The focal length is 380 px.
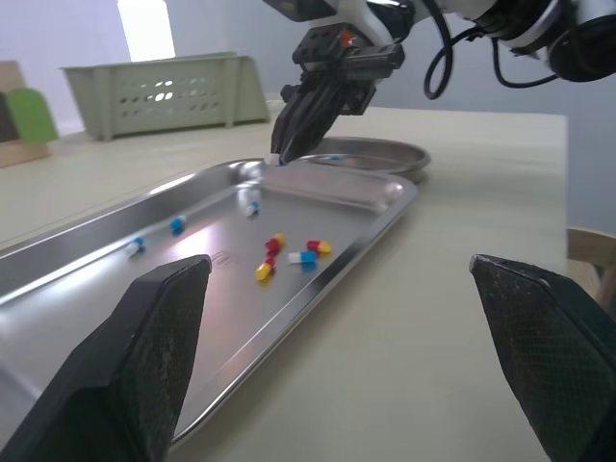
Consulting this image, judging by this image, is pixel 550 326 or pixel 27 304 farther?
pixel 27 304

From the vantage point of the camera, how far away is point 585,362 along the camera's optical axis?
2.42 inches

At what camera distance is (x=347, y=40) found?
0.825ft

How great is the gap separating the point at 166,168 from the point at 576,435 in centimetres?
47.3

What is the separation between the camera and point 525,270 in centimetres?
8.1

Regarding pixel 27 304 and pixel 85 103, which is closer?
pixel 27 304

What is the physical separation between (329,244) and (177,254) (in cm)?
11.1

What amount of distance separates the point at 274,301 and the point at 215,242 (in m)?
0.094

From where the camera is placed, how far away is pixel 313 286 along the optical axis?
192 mm

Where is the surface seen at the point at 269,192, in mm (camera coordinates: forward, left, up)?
(376, 43, 39)

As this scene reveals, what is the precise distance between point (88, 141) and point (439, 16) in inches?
23.33

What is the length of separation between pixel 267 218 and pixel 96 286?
0.139 meters

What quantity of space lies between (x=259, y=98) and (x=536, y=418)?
664 millimetres

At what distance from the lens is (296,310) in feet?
0.579

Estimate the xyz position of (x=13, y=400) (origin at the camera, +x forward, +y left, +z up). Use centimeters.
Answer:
(15.3, 12.4, -7.0)

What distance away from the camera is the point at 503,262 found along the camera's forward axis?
0.297ft

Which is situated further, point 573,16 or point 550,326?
point 573,16

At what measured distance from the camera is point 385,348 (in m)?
0.183

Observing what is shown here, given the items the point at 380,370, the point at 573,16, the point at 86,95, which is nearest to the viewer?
the point at 380,370

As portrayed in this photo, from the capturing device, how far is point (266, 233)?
0.984 ft

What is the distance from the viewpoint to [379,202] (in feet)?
1.069

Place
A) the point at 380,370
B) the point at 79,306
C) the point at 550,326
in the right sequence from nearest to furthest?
the point at 550,326, the point at 380,370, the point at 79,306

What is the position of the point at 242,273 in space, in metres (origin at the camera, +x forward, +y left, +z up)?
(0.249, 0.047, -0.028)
